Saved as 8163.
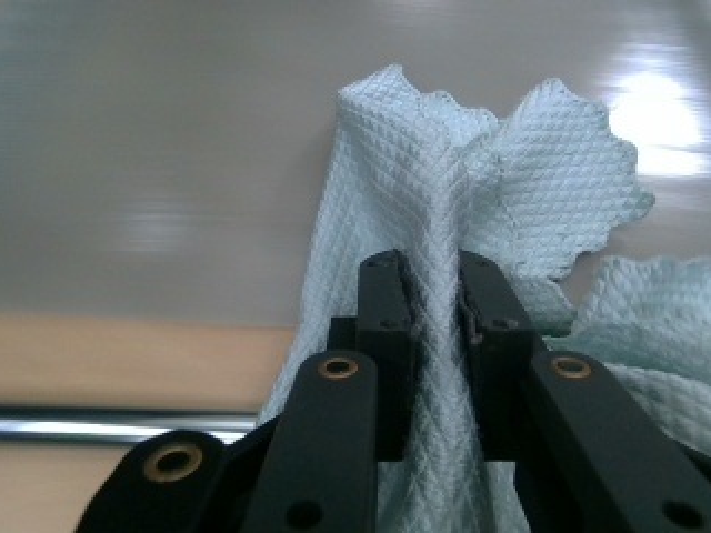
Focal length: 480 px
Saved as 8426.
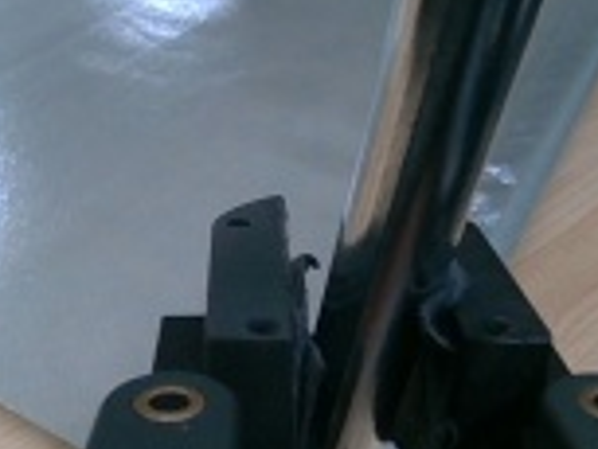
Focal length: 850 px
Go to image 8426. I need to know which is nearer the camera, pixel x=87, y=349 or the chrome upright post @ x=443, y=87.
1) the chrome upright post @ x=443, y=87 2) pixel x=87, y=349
1
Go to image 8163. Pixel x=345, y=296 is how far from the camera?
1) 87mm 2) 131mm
2
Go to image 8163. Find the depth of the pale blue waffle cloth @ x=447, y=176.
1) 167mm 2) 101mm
2
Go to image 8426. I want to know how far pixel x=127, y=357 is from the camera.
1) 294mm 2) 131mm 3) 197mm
3
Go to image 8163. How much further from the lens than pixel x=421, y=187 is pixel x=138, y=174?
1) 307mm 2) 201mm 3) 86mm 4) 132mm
3
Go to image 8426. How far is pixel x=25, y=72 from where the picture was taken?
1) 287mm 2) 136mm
1
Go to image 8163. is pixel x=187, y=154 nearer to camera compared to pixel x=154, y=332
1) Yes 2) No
2
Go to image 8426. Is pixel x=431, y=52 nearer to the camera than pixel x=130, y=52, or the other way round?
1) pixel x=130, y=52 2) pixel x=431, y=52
2
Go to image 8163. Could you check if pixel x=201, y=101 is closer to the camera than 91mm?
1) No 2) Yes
1
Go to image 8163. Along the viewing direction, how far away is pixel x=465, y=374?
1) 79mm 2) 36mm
1
